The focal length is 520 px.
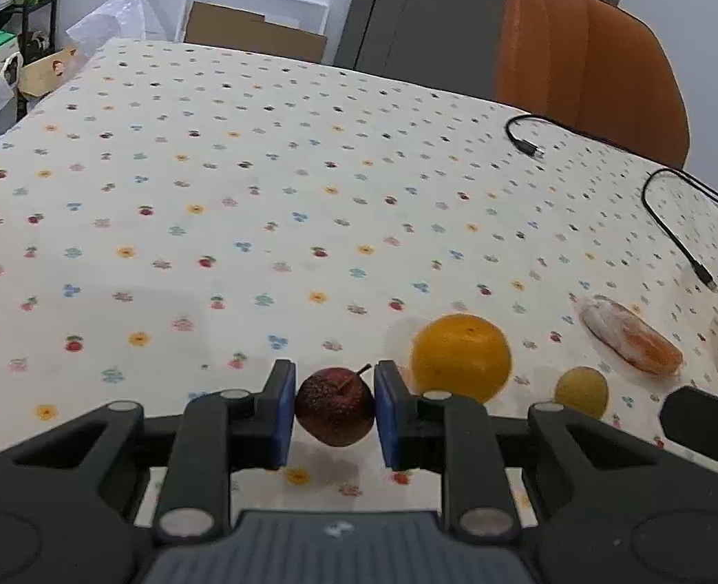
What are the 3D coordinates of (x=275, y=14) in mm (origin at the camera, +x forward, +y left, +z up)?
(1377, 249, 836)

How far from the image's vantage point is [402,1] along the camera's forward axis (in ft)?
4.555

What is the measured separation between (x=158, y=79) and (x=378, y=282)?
233mm

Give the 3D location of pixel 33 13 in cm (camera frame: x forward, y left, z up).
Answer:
(120.3, 103.2, 86.5)

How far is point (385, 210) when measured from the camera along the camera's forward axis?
284 mm

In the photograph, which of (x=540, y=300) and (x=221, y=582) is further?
(x=540, y=300)

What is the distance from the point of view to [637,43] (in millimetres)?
633

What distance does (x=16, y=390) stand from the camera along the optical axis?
0.144 metres

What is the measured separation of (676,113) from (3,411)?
885 millimetres

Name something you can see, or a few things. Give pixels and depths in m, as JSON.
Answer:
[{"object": "small yellow-green fruit", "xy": [581, 392], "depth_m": 0.198}, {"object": "peeled citrus segment", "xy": [629, 337], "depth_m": 0.243}, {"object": "orange chair", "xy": [591, 67], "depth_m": 0.634}, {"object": "small dark red fruit", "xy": [334, 405], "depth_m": 0.127}]

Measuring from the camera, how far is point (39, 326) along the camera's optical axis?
16.5 centimetres

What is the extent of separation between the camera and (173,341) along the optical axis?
18.2 cm

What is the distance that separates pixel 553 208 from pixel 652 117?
0.506 meters

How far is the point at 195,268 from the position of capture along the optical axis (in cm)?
21.1

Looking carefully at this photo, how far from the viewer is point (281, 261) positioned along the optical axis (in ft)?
0.758

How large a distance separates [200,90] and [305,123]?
82mm

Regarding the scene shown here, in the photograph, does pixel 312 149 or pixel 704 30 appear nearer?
pixel 312 149

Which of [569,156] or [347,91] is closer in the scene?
[347,91]
